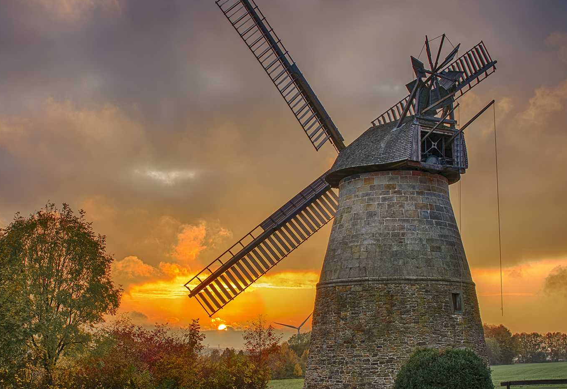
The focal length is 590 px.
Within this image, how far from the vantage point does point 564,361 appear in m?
60.2

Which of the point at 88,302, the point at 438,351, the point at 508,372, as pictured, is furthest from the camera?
the point at 508,372

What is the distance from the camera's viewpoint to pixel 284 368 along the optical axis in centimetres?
4290

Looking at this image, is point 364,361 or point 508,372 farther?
point 508,372

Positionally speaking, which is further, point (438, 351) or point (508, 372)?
point (508, 372)

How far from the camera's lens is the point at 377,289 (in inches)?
785

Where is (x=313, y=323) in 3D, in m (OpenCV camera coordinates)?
(1.09, 4.74, 21.64)

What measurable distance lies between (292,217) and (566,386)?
13.4 meters

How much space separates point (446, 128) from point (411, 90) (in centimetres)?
222

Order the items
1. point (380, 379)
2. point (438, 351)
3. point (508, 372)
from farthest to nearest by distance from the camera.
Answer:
point (508, 372) → point (380, 379) → point (438, 351)

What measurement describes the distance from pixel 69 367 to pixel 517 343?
2309 inches

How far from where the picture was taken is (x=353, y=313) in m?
20.0

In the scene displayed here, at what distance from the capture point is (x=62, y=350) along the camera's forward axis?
72.5ft

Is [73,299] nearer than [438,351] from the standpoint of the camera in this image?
No

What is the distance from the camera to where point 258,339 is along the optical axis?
3122 cm

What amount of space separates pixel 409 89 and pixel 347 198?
17.7 ft

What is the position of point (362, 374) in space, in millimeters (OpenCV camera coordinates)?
(2565, 5854, 19217)

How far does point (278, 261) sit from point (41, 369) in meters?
10.3

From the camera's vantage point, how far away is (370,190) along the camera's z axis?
21.3 m

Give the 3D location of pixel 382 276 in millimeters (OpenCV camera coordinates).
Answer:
(3351, 2762, 19991)

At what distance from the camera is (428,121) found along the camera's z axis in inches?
872

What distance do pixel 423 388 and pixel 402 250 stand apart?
7.84 meters

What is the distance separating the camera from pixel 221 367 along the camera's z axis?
2782cm
